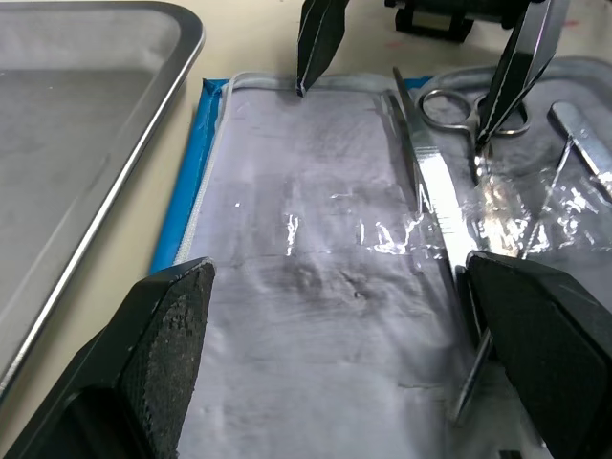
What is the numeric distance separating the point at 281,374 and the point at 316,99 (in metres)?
0.114

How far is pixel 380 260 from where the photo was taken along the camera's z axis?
10.7 centimetres

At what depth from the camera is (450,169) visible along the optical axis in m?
0.130

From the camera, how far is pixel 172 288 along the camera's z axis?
0.072 m

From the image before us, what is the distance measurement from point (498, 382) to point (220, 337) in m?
0.068

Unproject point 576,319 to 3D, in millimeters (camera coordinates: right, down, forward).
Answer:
(45, 15, 62)

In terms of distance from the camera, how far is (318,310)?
0.102 metres

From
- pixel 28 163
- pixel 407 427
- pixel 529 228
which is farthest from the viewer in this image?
pixel 28 163

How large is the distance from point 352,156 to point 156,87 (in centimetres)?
8.3

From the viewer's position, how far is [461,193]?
0.122 m

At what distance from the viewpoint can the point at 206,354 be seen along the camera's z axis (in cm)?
9.5

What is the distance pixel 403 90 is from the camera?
158 millimetres

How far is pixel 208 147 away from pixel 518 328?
11.6 centimetres

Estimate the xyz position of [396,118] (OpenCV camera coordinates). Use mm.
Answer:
(36, -44, 150)

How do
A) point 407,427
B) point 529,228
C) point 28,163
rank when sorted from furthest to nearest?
point 28,163 > point 529,228 > point 407,427

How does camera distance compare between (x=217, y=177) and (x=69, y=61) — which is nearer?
(x=217, y=177)

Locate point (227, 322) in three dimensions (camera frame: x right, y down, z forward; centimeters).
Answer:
(-2.1, 2.5, 10.0)

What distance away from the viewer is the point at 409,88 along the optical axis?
161mm

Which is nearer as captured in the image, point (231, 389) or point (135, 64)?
point (231, 389)

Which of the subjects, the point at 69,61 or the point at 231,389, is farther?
the point at 69,61

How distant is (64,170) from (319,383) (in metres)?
0.138

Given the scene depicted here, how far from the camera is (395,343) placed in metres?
0.096

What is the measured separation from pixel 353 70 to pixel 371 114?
3.8 cm
